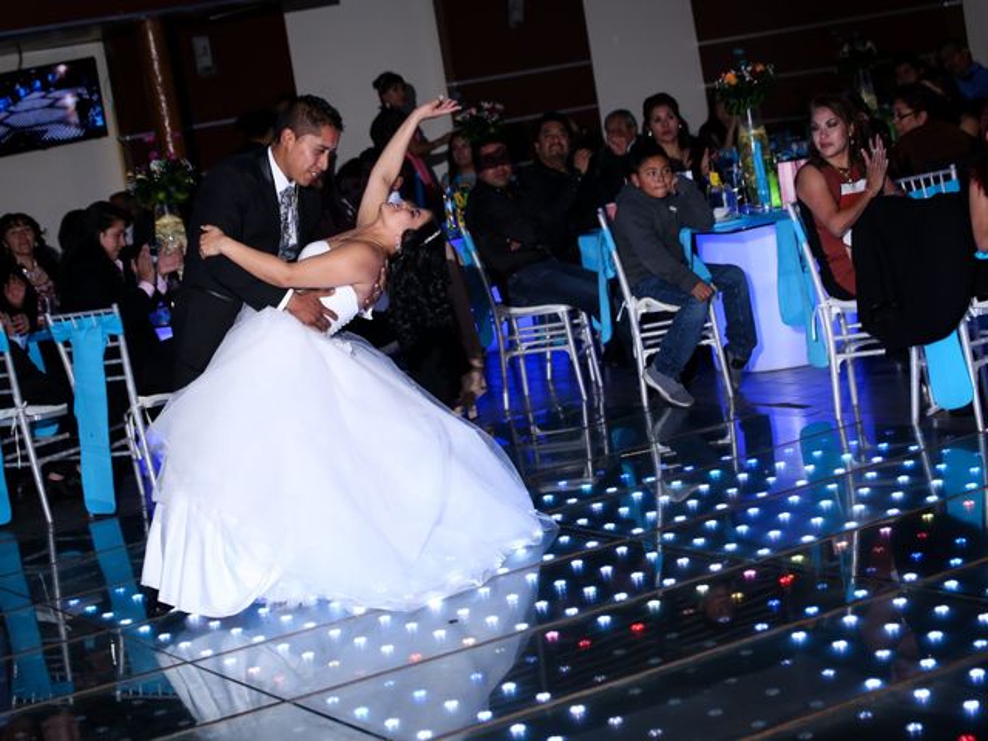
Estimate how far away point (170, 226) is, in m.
7.461
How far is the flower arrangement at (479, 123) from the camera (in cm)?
951.6
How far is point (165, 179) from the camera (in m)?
7.684
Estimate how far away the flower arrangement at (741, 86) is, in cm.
733.2
